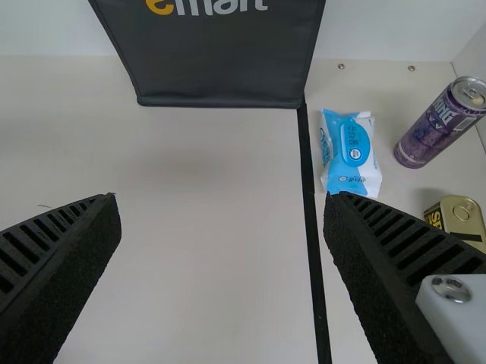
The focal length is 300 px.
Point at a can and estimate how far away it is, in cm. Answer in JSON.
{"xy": [437, 133], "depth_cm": 40.8}
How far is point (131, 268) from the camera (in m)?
0.42
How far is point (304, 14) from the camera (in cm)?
38.3
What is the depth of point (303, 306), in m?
0.40
